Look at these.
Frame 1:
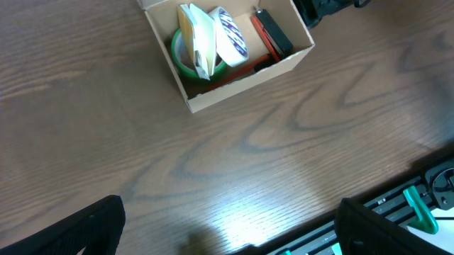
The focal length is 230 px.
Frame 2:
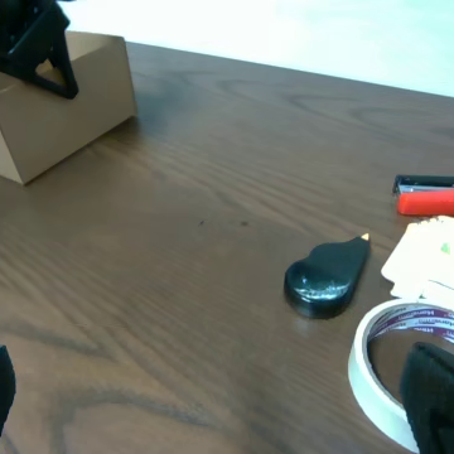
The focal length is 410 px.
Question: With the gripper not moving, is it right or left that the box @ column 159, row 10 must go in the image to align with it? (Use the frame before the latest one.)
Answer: Right

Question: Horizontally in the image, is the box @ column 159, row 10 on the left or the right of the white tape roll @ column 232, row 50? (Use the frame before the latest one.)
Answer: Left

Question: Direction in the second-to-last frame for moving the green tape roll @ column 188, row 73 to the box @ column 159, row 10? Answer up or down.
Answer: Up

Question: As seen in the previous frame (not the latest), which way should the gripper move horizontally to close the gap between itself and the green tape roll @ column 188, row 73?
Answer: Left

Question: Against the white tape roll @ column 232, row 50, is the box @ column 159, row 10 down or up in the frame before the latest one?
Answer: Up

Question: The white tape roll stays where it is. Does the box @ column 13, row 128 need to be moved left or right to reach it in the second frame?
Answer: Right

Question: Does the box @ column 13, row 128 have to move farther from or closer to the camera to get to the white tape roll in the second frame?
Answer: Closer

